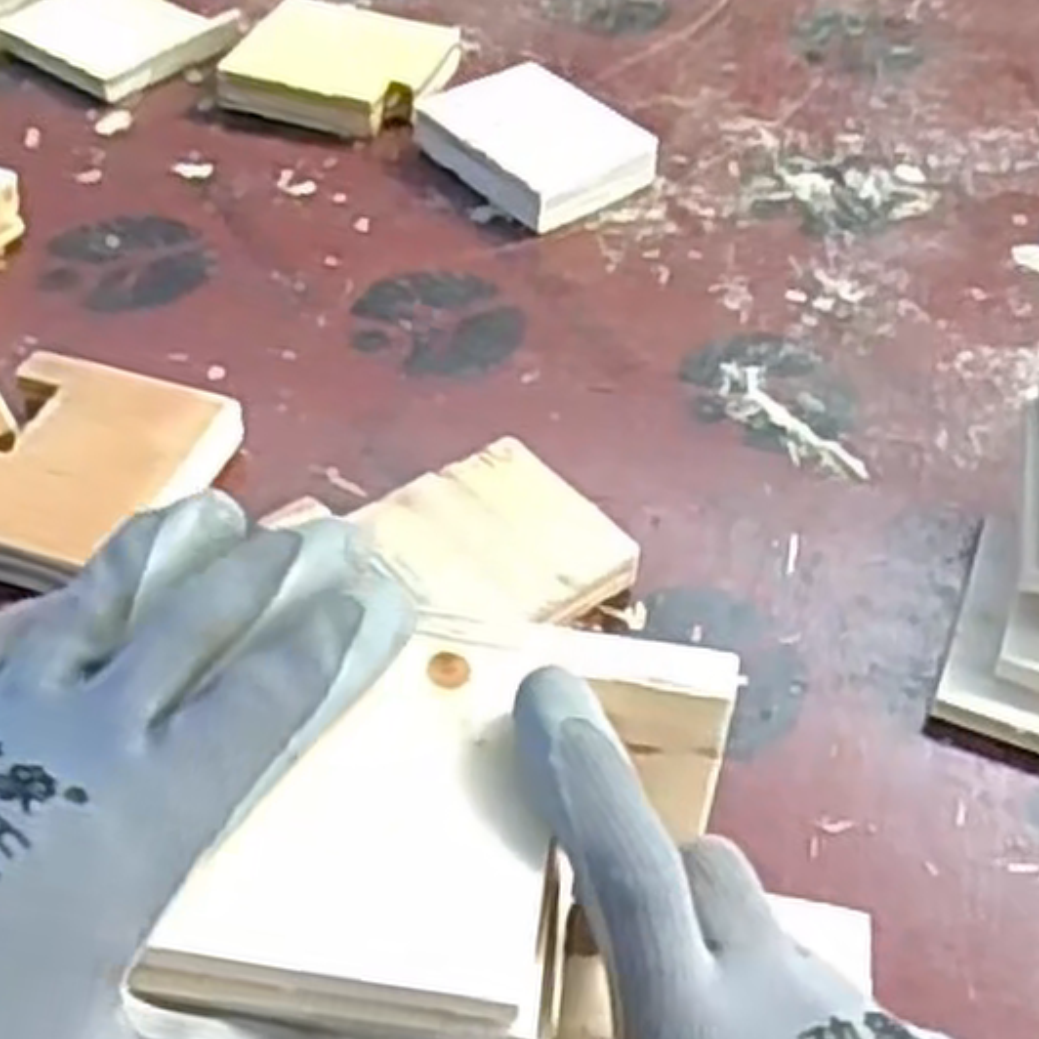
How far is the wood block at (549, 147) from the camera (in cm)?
67.8
